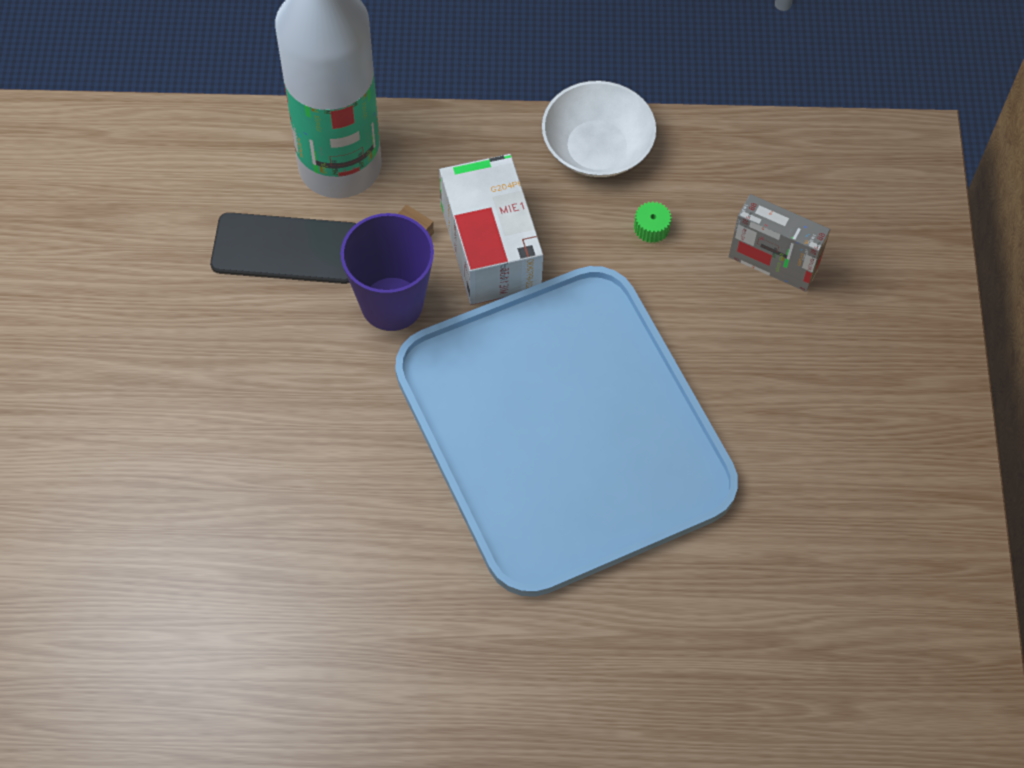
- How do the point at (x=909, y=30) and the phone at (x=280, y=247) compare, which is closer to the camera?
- The phone at (x=280, y=247)
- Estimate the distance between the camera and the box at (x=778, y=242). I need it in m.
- 1.79m
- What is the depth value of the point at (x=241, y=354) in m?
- 1.80m
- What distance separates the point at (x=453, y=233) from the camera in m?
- 1.83m
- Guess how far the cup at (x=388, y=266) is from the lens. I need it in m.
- 1.82m
